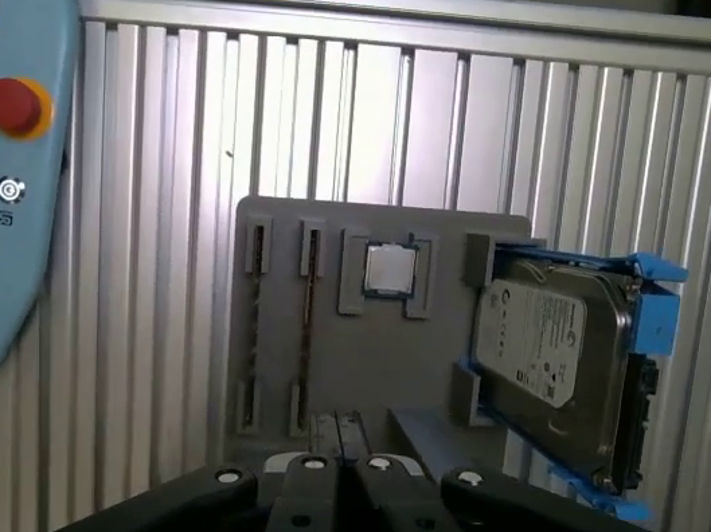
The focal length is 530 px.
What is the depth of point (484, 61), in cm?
36.3
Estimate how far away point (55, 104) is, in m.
0.323
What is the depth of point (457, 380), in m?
0.372
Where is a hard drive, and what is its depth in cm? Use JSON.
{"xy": [569, 376], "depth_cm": 26.5}
